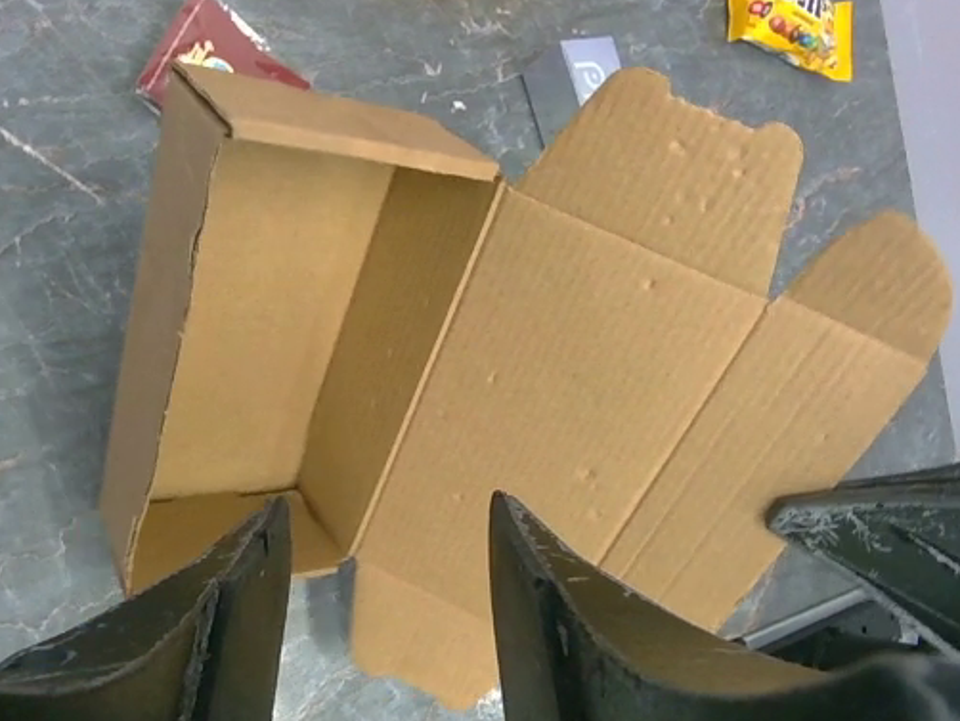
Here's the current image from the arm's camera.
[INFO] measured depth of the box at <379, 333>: 284 millimetres.
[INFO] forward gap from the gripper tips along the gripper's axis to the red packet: 277 millimetres.
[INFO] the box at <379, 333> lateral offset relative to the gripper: 4 millimetres left.
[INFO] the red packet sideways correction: 85 millimetres left.
